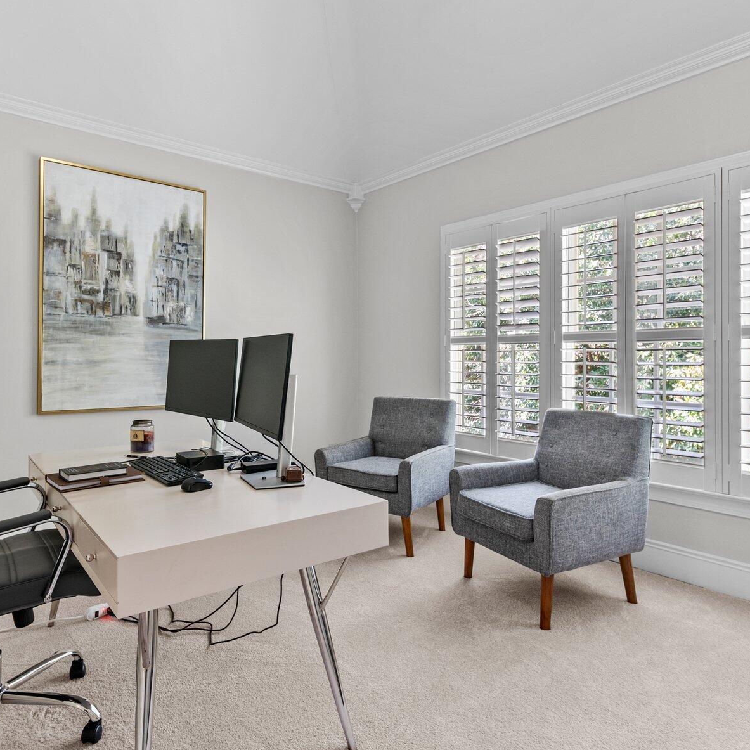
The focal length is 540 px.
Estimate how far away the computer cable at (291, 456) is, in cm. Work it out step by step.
Opposite edges: (263, 434), (279, 479)
True span ≈ 14.6 cm
Span in pixels = √((279 - 263)² + (479 - 434)²) = 48 px
Distance = focal length · true span / span in pixels = 540 · 14.6 / 48 = 164.2 cm
